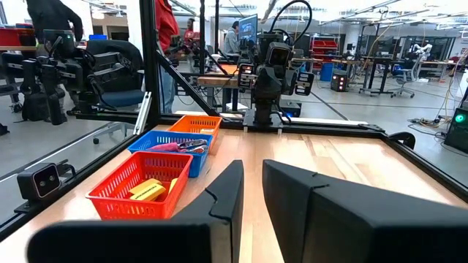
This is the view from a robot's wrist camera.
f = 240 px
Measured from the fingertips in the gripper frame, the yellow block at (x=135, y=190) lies 17 cm left, 17 cm down and 23 cm forward.
